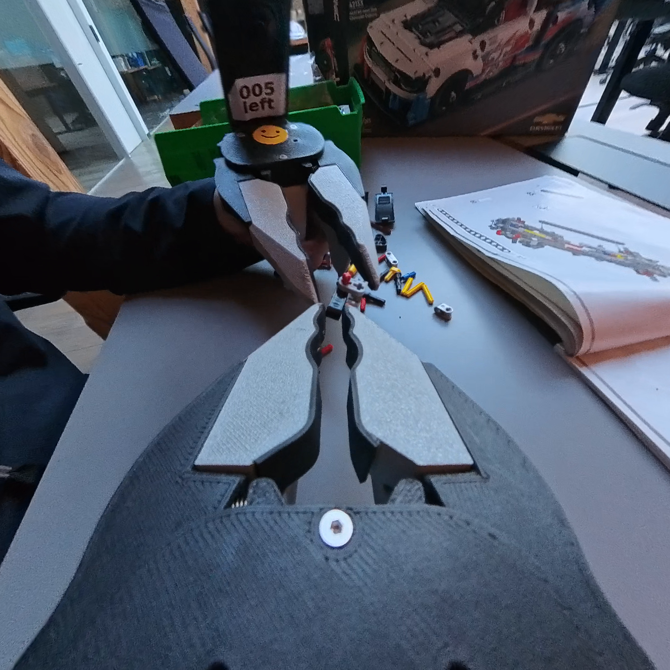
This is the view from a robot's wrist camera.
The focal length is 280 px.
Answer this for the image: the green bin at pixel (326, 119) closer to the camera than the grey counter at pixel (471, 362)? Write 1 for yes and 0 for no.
0

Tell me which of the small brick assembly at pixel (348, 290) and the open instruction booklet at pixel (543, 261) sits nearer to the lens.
It's the small brick assembly.

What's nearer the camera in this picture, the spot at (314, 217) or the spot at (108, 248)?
The spot at (314, 217) is closer.

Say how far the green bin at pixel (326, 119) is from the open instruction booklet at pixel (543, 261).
It's about 315 millimeters.

